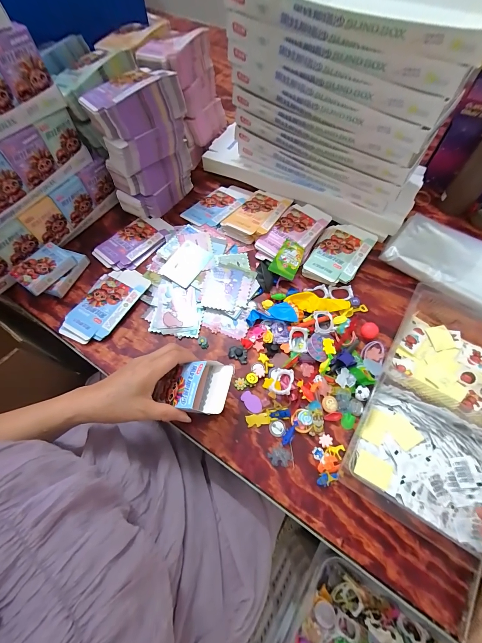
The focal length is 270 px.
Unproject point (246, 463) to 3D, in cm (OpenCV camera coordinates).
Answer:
(0.8, 19.8, 37.4)

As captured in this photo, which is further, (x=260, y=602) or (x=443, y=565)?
(x=260, y=602)

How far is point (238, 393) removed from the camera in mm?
417

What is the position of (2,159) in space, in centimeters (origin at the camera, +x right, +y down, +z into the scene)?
(-36.0, -24.4, 40.4)

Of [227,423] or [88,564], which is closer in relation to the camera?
[88,564]

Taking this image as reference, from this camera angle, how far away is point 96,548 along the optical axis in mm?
203

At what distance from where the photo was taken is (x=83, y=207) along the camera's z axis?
54.1cm

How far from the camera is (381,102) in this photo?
365 millimetres

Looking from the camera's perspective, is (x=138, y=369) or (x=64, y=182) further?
(x=64, y=182)

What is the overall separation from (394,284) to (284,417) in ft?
1.059

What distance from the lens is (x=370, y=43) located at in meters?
0.328

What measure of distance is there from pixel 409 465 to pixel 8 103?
0.726m

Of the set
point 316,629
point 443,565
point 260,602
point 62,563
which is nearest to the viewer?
point 62,563

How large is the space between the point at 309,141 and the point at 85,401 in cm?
53.6

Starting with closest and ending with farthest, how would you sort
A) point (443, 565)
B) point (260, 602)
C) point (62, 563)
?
point (62, 563), point (443, 565), point (260, 602)

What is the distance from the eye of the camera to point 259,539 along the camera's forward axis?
0.384 m

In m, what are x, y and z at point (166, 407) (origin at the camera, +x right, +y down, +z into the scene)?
(-0.095, 0.110, 0.344)

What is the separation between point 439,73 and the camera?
31.4 cm

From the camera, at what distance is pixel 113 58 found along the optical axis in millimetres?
455

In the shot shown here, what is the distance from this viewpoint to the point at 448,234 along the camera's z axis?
51.7cm

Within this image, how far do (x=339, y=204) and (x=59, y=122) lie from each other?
1.673 feet

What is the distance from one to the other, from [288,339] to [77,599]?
1.190 feet

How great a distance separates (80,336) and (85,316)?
0.037m
